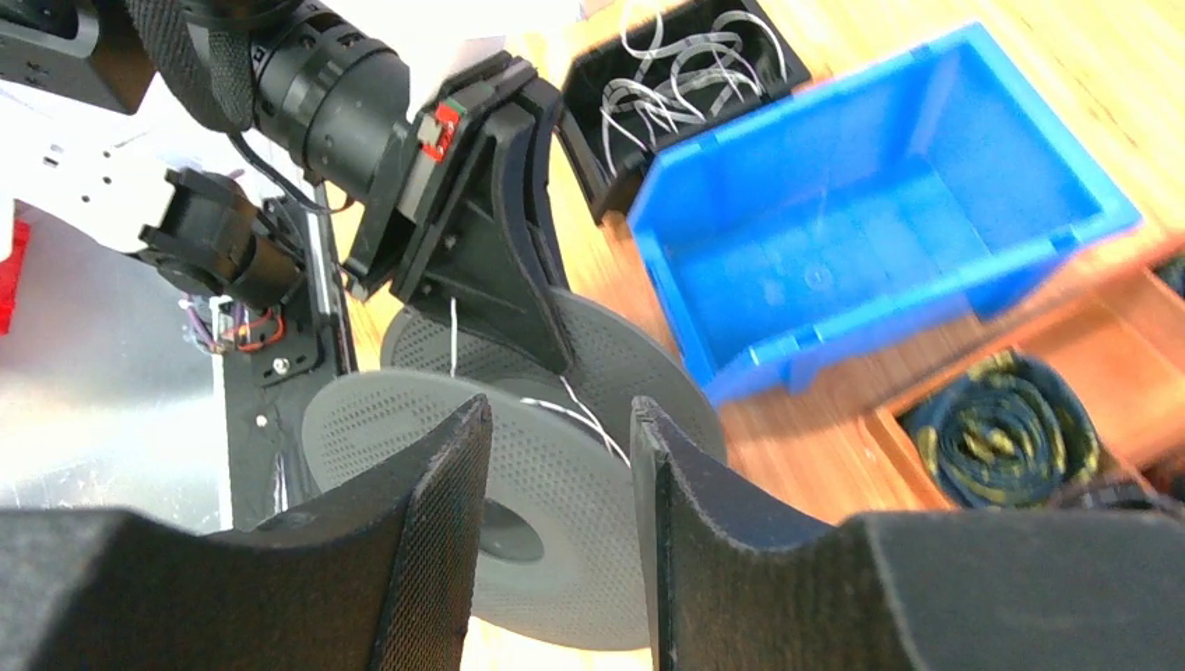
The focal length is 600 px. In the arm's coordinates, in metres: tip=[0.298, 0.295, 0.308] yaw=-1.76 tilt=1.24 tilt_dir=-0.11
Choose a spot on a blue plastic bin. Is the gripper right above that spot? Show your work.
Blue plastic bin: at (882, 206)
Going straight down, the gripper lands at: (682, 509)
Error right in the picture ≈ 0.163 m
Error up in the picture ≈ 0.213 m
Picture right, in the arm's axes = (cos(yaw), sin(yaw)) = (cos(-1.76), sin(-1.76)) = (-0.188, -0.982)
Picture up, in the arm's axes = (-sin(yaw), cos(yaw)) = (0.982, -0.188)
Move = error right * picture right + error up * picture up = 0.163 * (-0.188, -0.982) + 0.213 * (0.982, -0.188) = (0.179, -0.200) m
Goal = tip + move = (0.298, 0.295) + (0.179, -0.200) = (0.477, 0.095) m
Length of the move = sqrt(0.179^2 + (-0.200)^2) = 0.268 m
Lined up (within 0.02 m)? 0.268 >= 0.02, so no
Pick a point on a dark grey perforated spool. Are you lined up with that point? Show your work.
Dark grey perforated spool: at (565, 600)
Going straight down, the gripper lands at: (682, 509)
Error right in the picture ≈ -0.045 m
Error up in the picture ≈ -0.052 m
Picture right, in the arm's axes = (cos(yaw), sin(yaw)) = (cos(-1.76), sin(-1.76)) = (-0.188, -0.982)
Picture up, in the arm's axes = (-sin(yaw), cos(yaw)) = (0.982, -0.188)
Move = error right * picture right + error up * picture up = -0.045 * (-0.188, -0.982) + (-0.052) * (0.982, -0.188) = (-0.043, 0.054) m
Goal = tip + move = (0.298, 0.295) + (-0.043, 0.054) = (0.255, 0.349) m
Length of the move = sqrt((-0.043)^2 + 0.054^2) = 0.069 m
Lined up (within 0.02 m)? 0.069 >= 0.02, so no
